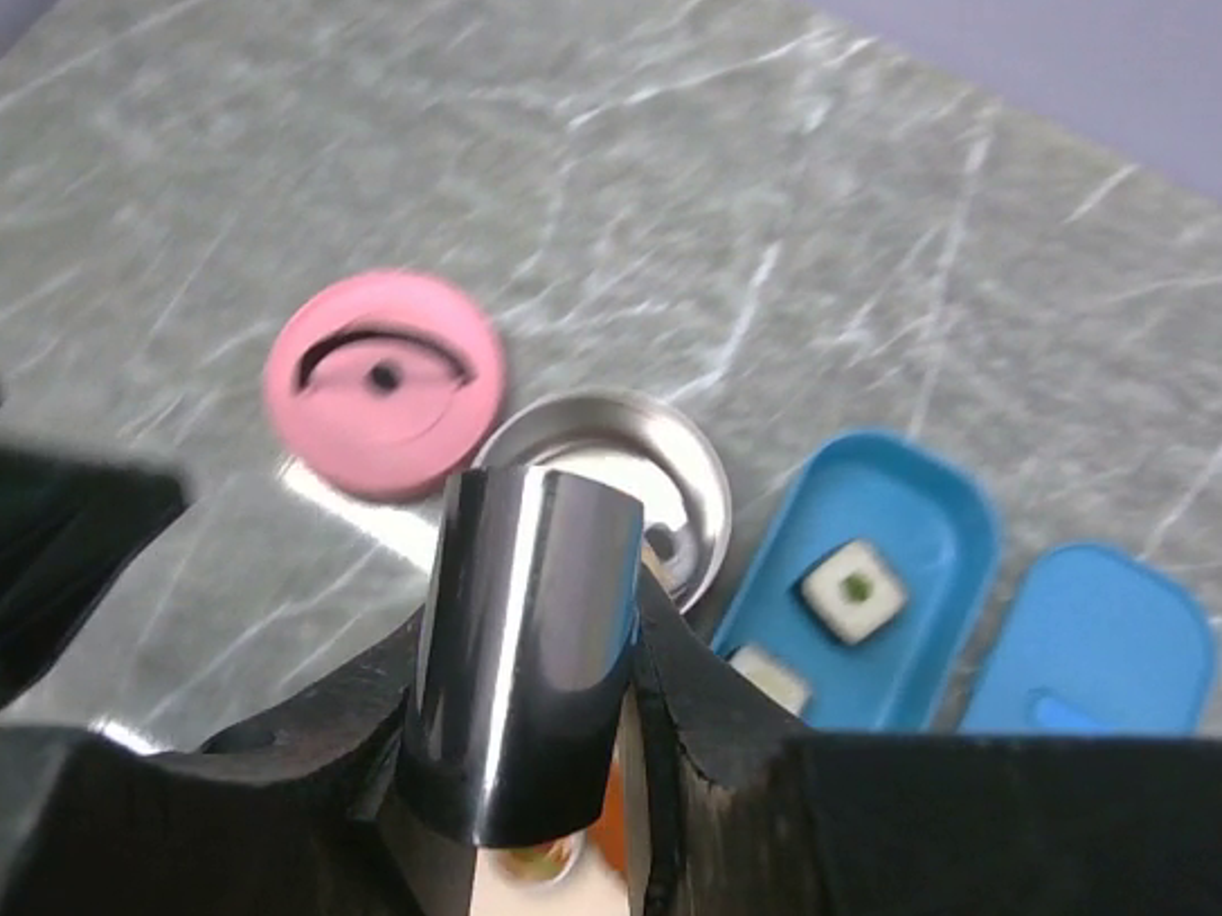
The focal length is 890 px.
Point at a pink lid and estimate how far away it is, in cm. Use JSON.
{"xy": [385, 367], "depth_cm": 46.1}
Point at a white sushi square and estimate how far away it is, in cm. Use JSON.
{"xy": [851, 588], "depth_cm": 42.7}
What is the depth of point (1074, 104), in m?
0.531
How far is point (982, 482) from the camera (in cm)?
47.4
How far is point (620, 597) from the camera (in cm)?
10.5
